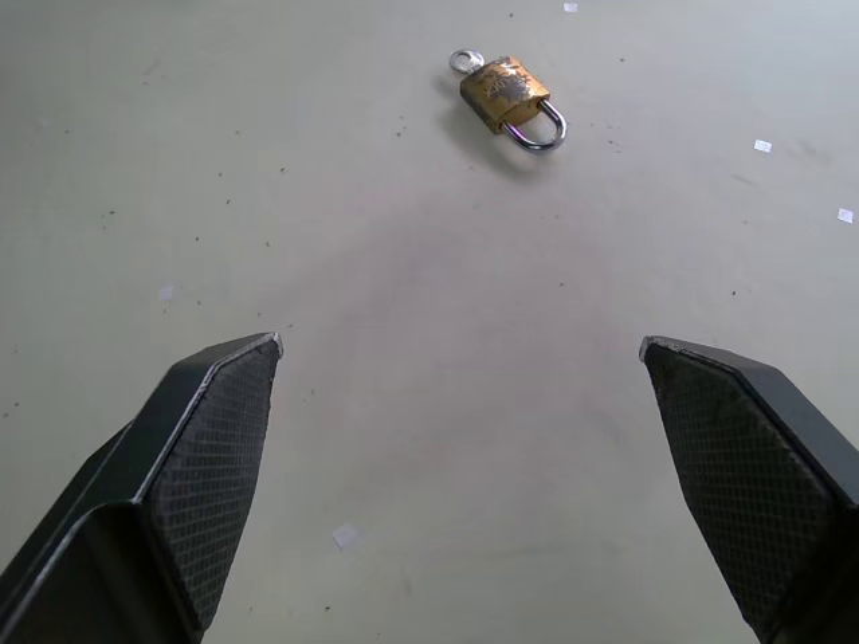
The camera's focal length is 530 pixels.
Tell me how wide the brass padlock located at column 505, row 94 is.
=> approximately 0.025 metres
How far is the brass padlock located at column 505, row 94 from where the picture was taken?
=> approximately 0.192 metres
